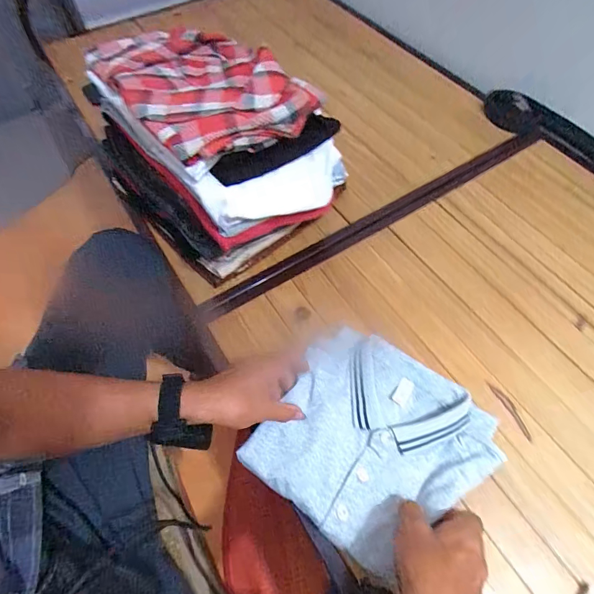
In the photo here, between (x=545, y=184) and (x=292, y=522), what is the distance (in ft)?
2.784

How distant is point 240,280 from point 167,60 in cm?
30.9

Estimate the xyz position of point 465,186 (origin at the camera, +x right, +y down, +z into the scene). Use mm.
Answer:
(309, -203, 676)

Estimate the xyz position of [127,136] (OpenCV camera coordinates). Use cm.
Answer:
(-23.3, -22.1, 50.5)

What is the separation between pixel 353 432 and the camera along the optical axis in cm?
44.8

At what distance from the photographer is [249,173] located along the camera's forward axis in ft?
1.613

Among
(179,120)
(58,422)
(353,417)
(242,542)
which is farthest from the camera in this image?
(242,542)

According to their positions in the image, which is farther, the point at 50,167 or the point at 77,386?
the point at 50,167

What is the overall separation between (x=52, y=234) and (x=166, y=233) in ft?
3.119

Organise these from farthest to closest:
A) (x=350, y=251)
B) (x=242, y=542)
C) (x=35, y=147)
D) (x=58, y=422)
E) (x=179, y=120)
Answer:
(x=35, y=147) > (x=242, y=542) > (x=350, y=251) > (x=179, y=120) > (x=58, y=422)

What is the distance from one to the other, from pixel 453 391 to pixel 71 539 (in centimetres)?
44.6

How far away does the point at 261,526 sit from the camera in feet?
2.564

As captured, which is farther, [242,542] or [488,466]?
[242,542]

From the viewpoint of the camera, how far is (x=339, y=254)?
0.581 m

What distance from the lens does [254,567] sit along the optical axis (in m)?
0.750

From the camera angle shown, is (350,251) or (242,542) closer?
(350,251)

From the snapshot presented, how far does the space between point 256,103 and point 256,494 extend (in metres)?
0.755

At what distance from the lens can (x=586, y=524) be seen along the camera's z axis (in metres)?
0.418

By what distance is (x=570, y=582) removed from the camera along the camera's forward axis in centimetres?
39.4

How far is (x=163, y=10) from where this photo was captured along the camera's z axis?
853mm

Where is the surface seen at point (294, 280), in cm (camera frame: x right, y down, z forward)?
(-0.4, -2.6, 57.3)

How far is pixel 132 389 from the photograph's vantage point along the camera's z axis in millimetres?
376

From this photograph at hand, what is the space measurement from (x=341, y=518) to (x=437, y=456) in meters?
0.136
